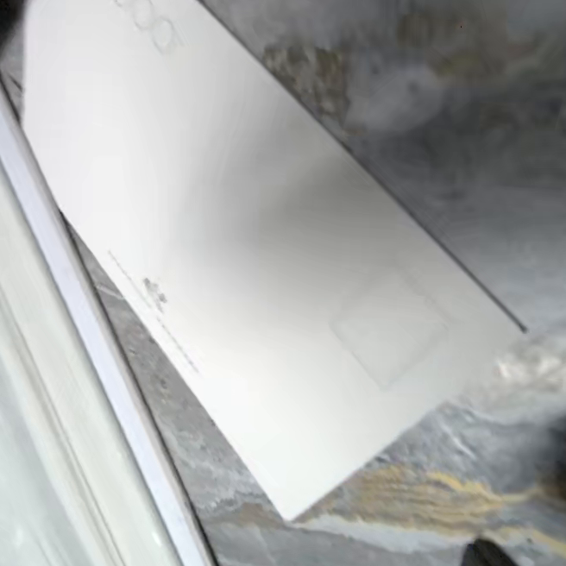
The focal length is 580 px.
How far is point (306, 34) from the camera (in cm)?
10.7
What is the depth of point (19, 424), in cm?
25.5
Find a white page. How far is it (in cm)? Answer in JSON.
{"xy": [319, 319], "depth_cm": 12.9}
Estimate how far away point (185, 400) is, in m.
0.180
